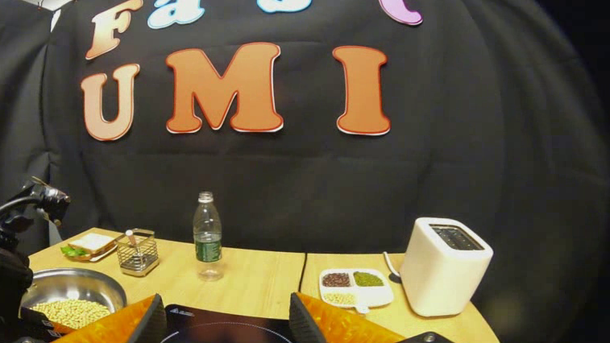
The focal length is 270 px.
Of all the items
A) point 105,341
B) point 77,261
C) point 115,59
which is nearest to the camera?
point 105,341

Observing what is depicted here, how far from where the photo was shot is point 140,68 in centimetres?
64.7

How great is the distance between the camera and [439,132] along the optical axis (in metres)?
0.688

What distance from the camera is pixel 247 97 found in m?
0.662

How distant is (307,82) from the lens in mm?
657

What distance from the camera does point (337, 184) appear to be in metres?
0.707

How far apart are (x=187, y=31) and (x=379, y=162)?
26.38 inches

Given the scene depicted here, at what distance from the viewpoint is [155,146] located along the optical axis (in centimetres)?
69.6

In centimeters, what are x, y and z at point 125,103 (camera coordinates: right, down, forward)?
(-53.4, -26.8, 67.0)

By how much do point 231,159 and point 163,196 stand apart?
262 millimetres

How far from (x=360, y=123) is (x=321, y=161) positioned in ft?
0.506

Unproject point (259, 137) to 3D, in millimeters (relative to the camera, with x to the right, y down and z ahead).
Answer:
(-114, -103, 685)

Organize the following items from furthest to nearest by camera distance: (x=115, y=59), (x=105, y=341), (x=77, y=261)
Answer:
(x=115, y=59), (x=77, y=261), (x=105, y=341)

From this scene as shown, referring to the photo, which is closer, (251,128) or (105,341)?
(105,341)

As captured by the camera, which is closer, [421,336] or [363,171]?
[421,336]

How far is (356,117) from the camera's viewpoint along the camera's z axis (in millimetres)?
673

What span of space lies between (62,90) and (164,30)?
50.4 centimetres

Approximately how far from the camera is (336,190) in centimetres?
71.0

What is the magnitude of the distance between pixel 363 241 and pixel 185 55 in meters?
0.777

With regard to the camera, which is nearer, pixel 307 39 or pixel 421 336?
pixel 421 336

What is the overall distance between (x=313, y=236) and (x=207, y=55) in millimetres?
644

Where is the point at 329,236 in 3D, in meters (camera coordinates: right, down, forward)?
(0.075, 0.201, 0.732)

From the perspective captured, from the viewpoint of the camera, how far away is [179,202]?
2.379 feet
